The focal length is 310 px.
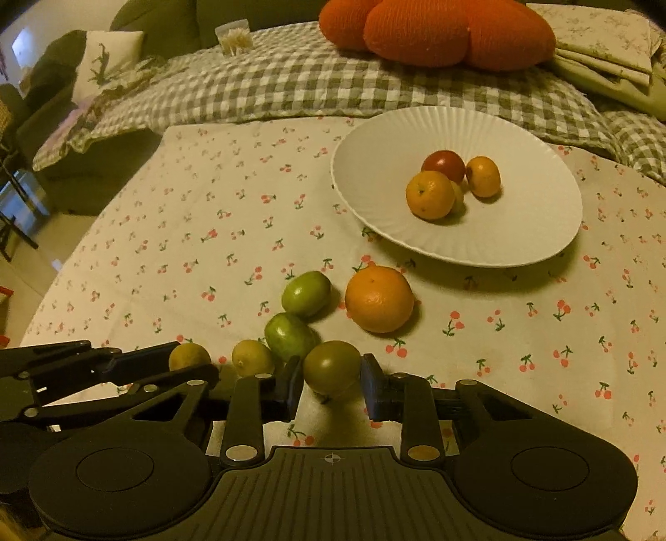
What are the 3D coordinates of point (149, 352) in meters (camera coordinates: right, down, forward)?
(-0.109, 0.038, 0.158)

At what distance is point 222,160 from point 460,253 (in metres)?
0.303

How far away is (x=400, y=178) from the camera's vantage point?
0.830ft

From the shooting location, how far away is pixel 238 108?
14.81 inches

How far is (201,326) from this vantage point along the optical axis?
0.219m

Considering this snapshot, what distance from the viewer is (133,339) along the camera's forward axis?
22.1 cm

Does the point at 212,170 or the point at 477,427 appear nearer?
the point at 477,427

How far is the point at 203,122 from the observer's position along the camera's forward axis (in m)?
0.407

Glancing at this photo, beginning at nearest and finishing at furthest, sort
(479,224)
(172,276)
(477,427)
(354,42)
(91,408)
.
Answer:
(477,427), (91,408), (479,224), (172,276), (354,42)

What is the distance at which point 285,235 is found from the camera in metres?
0.251

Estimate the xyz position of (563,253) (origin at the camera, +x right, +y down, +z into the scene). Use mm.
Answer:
(186, -28, 200)

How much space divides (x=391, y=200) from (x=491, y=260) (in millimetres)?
96

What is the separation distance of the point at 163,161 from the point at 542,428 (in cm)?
49.7

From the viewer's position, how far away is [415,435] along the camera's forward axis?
64 mm

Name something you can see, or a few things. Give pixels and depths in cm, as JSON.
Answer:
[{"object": "large orange", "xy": [378, 299], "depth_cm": 17.6}, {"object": "olive-green fruit", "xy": [331, 366], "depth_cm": 13.5}, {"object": "red fruit", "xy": [443, 165], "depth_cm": 22.9}, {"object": "white ribbed plate", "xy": [537, 232], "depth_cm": 18.8}]

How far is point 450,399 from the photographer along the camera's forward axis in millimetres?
86

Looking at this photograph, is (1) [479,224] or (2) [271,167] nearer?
(1) [479,224]

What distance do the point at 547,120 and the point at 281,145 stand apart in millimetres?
326
